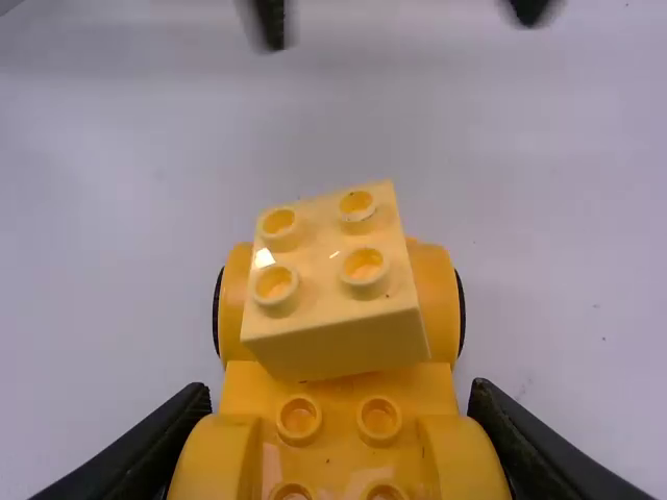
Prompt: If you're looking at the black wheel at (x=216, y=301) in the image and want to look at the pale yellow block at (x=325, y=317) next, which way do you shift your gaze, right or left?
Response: right

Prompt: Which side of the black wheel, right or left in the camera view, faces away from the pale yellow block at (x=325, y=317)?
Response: left

